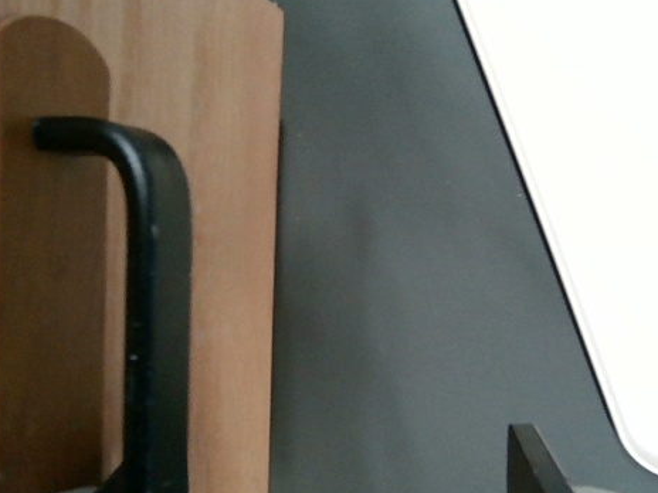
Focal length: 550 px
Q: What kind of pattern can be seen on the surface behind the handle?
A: Wood grain
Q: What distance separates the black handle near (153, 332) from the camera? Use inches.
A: The black handle near (153, 332) sits 4.3 inches from the camera.
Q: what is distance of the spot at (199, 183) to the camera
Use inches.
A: From where the picture was taken, the spot at (199, 183) is about 7.2 inches away.
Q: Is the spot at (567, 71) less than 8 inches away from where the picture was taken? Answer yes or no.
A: No
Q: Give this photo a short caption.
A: Black handle on light wood
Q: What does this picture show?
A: A close view of a black handle on a wooden surface at the left, beside a dark grey surface with a bright white, round-cornered object on the right.
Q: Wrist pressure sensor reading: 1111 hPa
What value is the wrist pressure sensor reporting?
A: 1111 hPa
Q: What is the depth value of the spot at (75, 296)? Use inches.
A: The spot at (75, 296) has a depth from the camera of 5.5 inches.
